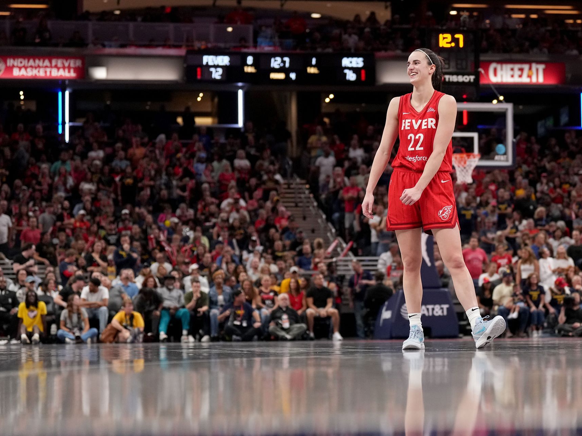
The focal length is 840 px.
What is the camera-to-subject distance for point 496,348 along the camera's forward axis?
546 cm

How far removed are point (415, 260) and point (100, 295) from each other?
29.6 ft

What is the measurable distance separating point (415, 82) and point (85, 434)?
13.5 ft

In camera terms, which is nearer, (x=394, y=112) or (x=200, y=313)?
(x=394, y=112)

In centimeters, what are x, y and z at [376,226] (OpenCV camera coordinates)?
(175, 18, 1727)

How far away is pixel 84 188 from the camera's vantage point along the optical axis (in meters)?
19.7

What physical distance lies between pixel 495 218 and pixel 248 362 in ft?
47.4

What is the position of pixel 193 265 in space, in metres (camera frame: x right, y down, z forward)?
(-1.69, 0.83, 14.61)

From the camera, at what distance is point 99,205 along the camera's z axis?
1890 centimetres

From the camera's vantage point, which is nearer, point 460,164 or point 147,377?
point 147,377

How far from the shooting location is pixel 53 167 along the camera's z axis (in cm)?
2074

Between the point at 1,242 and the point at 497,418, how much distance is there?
16.4 meters

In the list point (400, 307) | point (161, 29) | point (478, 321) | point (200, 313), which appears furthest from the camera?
point (161, 29)

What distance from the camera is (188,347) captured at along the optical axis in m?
6.87

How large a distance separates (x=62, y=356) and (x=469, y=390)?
3.23 meters

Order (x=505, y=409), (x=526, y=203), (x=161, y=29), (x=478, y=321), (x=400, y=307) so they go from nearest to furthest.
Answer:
1. (x=505, y=409)
2. (x=478, y=321)
3. (x=400, y=307)
4. (x=526, y=203)
5. (x=161, y=29)

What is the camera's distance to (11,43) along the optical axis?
2320cm

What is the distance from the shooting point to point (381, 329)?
40.8 ft

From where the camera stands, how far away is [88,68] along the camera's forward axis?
23609 mm

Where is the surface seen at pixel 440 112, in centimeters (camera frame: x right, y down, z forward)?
(100, -71, 562)

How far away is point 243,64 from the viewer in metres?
22.5

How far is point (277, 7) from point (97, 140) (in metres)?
9.59
